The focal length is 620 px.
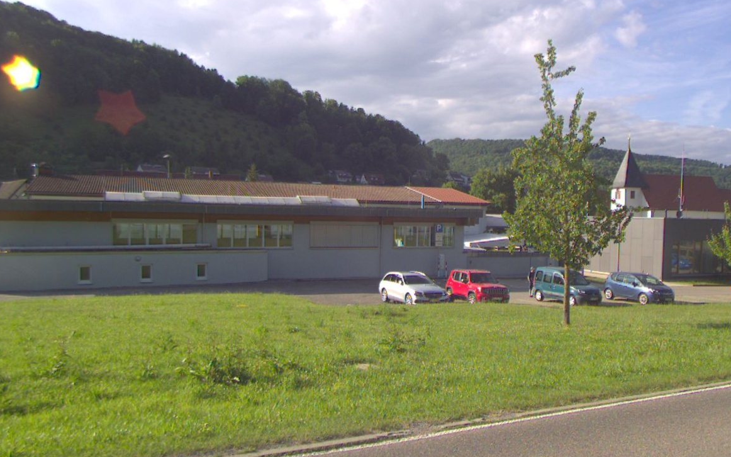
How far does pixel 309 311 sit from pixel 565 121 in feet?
31.5

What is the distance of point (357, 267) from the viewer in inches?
1689

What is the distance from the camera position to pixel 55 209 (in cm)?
3638

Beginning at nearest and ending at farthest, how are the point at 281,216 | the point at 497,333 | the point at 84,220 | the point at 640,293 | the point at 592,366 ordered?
the point at 592,366, the point at 497,333, the point at 640,293, the point at 84,220, the point at 281,216

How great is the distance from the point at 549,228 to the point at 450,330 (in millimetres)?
4723

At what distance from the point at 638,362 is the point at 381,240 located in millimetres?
35455

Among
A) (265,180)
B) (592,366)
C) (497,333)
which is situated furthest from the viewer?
(265,180)

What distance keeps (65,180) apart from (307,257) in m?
26.0

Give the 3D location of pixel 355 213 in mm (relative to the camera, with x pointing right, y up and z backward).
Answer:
(-659, 954, -42742)

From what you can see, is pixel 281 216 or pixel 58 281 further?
pixel 281 216

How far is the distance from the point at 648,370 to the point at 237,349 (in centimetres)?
611

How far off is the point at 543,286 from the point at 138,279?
22.7m

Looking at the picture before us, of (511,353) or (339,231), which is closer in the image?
(511,353)

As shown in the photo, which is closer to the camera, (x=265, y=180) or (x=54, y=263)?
(x=54, y=263)

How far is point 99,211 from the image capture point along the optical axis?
122 ft

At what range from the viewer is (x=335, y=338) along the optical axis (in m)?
12.2

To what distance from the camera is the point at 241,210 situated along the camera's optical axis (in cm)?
4004

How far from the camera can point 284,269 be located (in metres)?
41.1

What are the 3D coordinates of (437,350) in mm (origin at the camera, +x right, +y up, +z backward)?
(1195, -1938, -10096)

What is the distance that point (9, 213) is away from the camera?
35.6 meters

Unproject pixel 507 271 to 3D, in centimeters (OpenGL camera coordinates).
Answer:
(1064, -309, -4582)

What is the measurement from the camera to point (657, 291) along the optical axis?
3159cm

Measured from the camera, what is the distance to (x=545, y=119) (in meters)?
16.3
